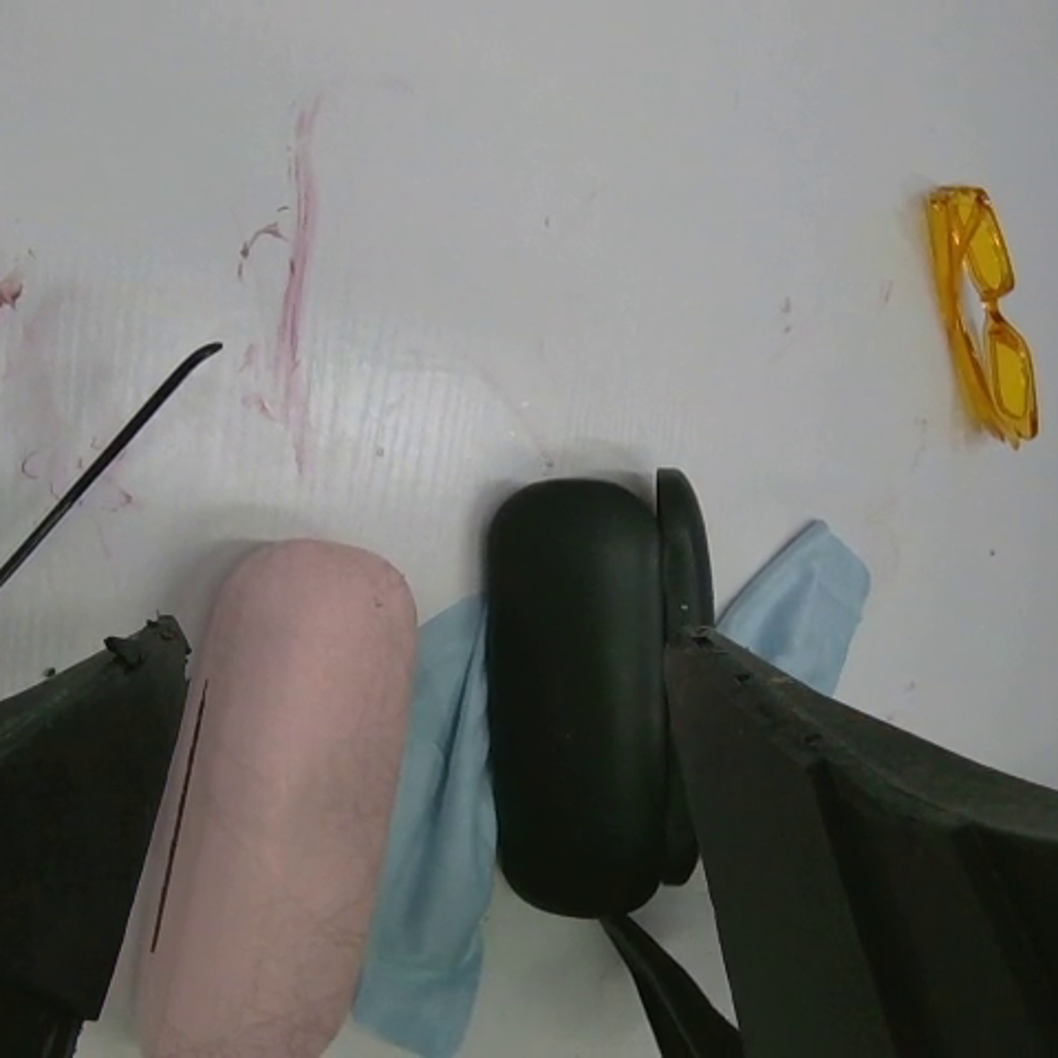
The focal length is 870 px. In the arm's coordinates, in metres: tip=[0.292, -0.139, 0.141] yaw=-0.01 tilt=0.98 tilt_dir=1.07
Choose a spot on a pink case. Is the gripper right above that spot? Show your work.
Pink case: pixel (292, 748)
Spot straight below the gripper: (229, 595)
Offset right in the image ≈ 0.012 m
Offset up in the image ≈ -0.041 m
Image right, in the arm's axes = (cos(yaw), sin(yaw)) = (cos(-0.01), sin(-0.01)) = (1.000, -0.010)
Image up, in the arm's axes = (-sin(yaw), cos(yaw)) = (0.010, 1.000)
Move = offset right × image right + offset up × image up = 0.012 × (1.000, -0.010) + (-0.041) × (0.010, 1.000) = (0.012, -0.041) m
New position = tip + move = (0.292, -0.139) + (0.012, -0.041) = (0.304, -0.180) m
Distance to move = √(0.012² + (-0.041)²) = 0.043 m
Lined up (within 0.02 m)? 0.043 ≥ 0.02, so no
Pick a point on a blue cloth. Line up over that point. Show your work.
Blue cloth: pixel (419, 981)
Spot straight below the gripper: (229, 595)
Offset right in the image ≈ 0.072 m
Offset up in the image ≈ -0.141 m
Image right, in the arm's axes = (cos(yaw), sin(yaw)) = (cos(-0.01), sin(-0.01)) = (1.000, -0.010)
Image up, in the arm's axes = (-sin(yaw), cos(yaw)) = (0.010, 1.000)
Move = offset right × image right + offset up × image up = 0.072 × (1.000, -0.010) + (-0.141) × (0.010, 1.000) = (0.071, -0.142) m
New position = tip + move = (0.292, -0.139) + (0.071, -0.142) = (0.363, -0.281) m
Distance to move = √(0.071² + (-0.142)²) = 0.159 m
Already lined up (within 0.02 m)? 0.159 ≥ 0.02, so no
